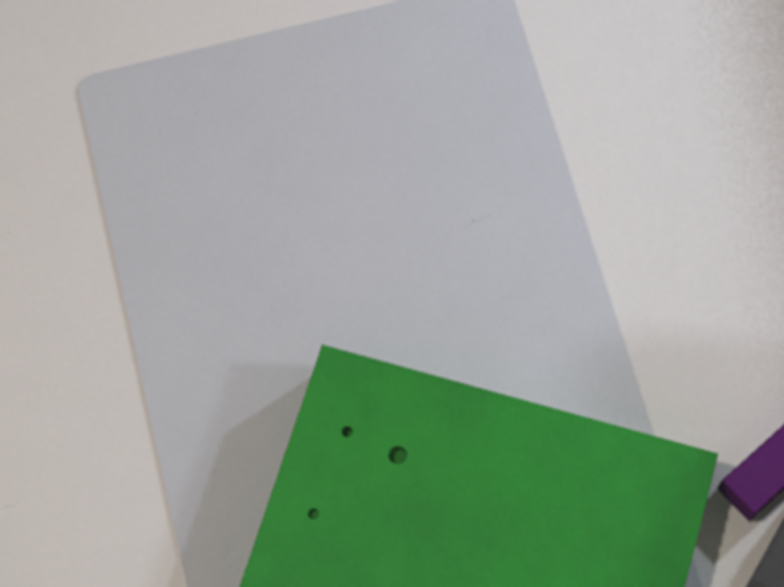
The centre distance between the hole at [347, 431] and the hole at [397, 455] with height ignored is 1 inch.
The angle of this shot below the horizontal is 68°.
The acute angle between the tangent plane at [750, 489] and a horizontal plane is 0°.
